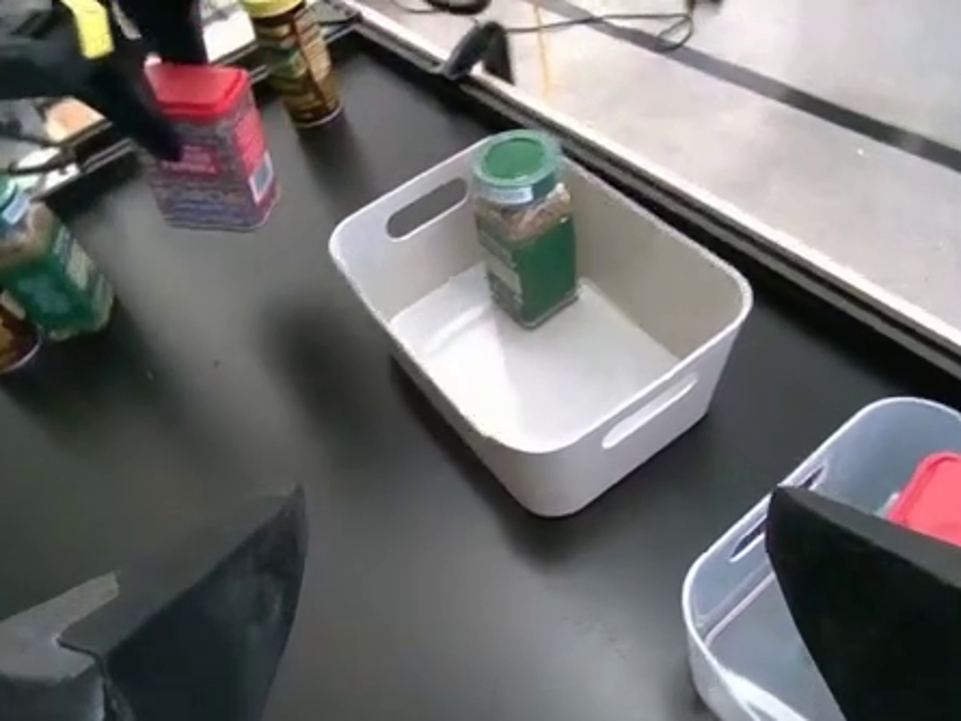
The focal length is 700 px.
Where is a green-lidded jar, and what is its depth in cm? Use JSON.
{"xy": [521, 201], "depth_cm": 35.1}
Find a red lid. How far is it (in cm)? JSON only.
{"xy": [199, 89], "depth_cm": 37.9}
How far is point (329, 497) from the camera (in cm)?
38.7
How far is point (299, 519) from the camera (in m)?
0.105
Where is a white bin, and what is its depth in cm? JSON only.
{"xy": [564, 398], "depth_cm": 39.3}
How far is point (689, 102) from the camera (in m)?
2.106
